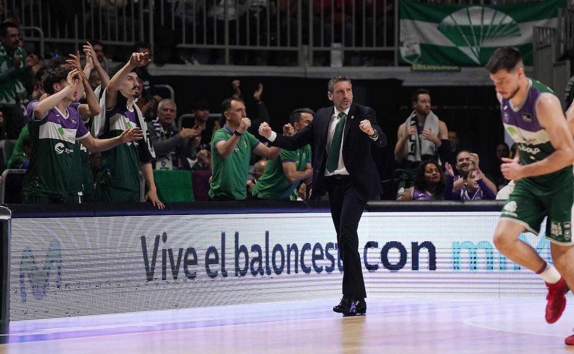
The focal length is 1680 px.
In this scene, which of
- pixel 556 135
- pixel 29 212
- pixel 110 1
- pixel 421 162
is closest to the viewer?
pixel 556 135

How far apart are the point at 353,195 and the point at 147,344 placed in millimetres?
3279

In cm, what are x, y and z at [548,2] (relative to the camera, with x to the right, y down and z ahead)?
(442, -294, 2841)

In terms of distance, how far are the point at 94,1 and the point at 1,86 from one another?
17.7 ft

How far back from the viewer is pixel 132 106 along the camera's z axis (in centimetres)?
1459

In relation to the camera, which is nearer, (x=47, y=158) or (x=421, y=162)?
(x=47, y=158)

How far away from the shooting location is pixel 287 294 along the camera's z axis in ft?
51.4

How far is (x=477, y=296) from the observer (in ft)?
54.1

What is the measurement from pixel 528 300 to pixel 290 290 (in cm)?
234

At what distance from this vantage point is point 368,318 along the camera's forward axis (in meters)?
13.7

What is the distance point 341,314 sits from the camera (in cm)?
1423

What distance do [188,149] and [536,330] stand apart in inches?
314

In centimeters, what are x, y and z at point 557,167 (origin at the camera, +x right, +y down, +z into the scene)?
(173, -6, 1078)

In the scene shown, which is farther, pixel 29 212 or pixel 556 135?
pixel 29 212

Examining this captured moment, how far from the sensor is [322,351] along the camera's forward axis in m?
10.6

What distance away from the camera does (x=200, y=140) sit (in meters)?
21.6

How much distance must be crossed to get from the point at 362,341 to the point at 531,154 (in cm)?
171

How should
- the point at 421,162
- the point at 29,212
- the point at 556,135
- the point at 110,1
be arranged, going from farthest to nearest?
the point at 110,1 > the point at 421,162 > the point at 29,212 > the point at 556,135

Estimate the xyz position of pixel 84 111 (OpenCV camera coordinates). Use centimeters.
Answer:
(-175, -56, 1448)

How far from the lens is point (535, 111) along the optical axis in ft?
35.8

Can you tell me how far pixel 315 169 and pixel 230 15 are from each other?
12970mm

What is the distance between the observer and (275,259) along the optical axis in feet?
51.0
